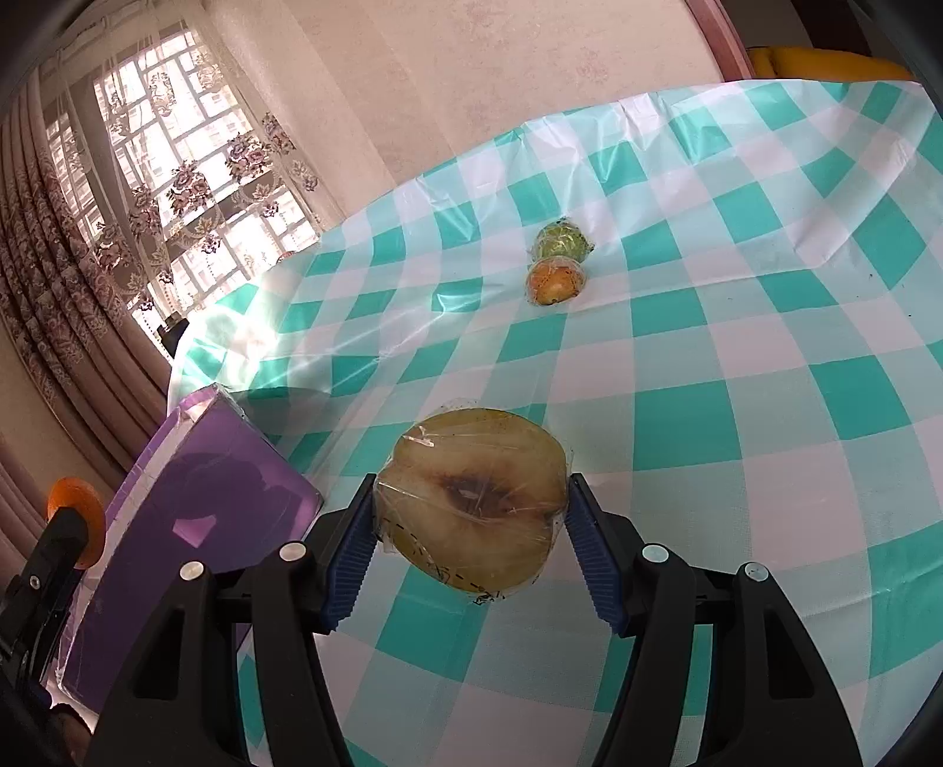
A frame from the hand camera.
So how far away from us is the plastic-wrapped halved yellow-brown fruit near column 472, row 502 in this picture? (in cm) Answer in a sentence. Relative to the camera, the plastic-wrapped halved yellow-brown fruit near column 472, row 502 sits at a depth of 10.6 centimeters.
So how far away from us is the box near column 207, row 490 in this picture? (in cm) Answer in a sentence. Relative to the camera, the box near column 207, row 490 sits at a depth of 18.1 centimeters.
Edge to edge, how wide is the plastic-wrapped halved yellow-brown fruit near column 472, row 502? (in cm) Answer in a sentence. To grasp the plastic-wrapped halved yellow-brown fruit near column 472, row 502, the gripper must open about 6.0 centimeters.
